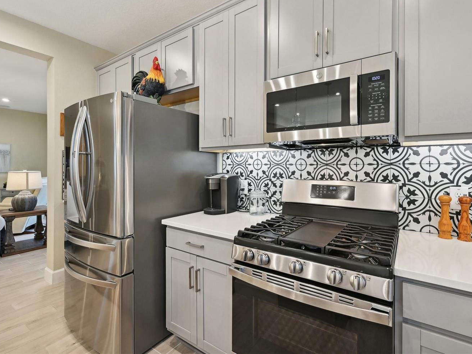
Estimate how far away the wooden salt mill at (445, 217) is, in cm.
124.9
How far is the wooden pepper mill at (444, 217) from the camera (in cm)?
124.9
